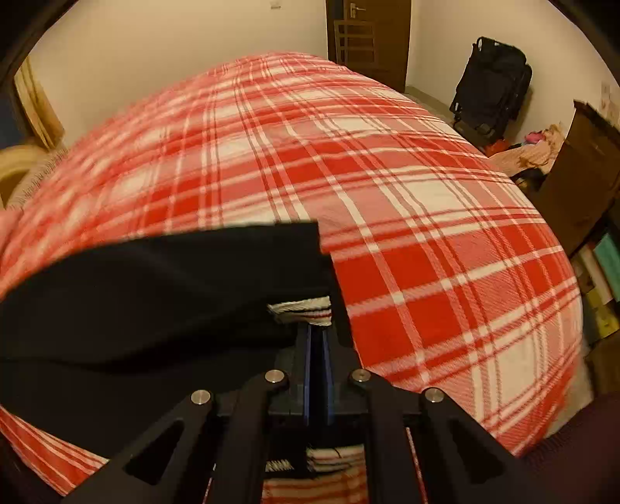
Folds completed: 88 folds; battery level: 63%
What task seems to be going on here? Folding a piece of clothing
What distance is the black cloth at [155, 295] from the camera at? 15.8 centimeters.
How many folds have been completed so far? So far, 88 folds have been completed.
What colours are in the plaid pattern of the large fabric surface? Red and white
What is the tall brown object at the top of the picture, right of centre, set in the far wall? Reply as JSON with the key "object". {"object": "door"}
